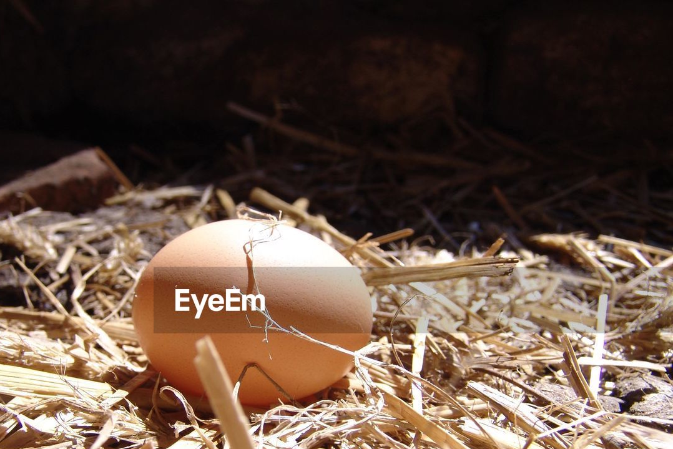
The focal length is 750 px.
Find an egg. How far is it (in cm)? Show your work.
Pixel: (252, 308)
Opposite edges: (134, 296), (372, 322)
Apparent size = √((372 − 134)² + (322 − 296)²) = 239 px
True size ≈ 5.6 cm
Distance = focal length × true size ÷ apparent size = 750 × 5.6 ÷ 239 = 17.6 cm
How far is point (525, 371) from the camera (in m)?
0.207
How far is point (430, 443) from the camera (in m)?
0.170
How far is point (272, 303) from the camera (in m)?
0.171
